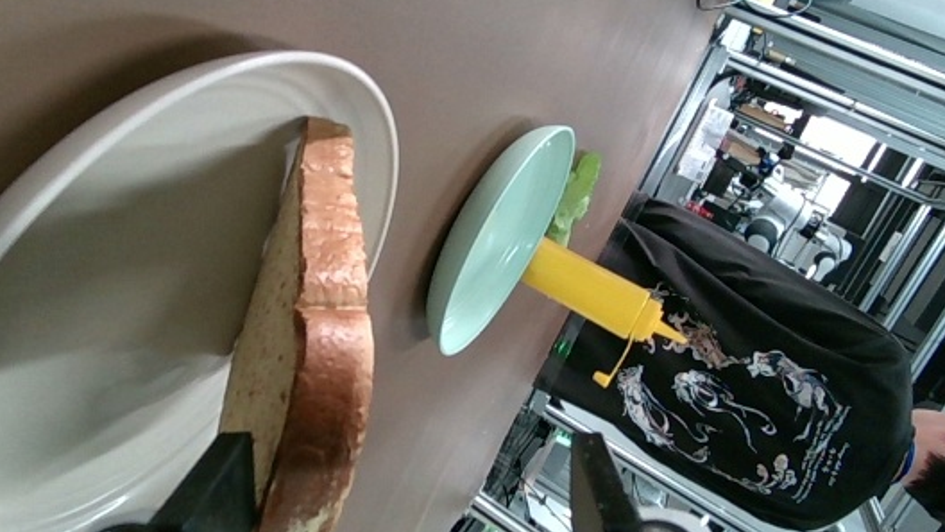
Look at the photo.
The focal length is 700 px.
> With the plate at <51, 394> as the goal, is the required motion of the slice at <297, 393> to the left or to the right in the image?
left
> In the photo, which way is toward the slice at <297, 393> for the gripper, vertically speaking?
up
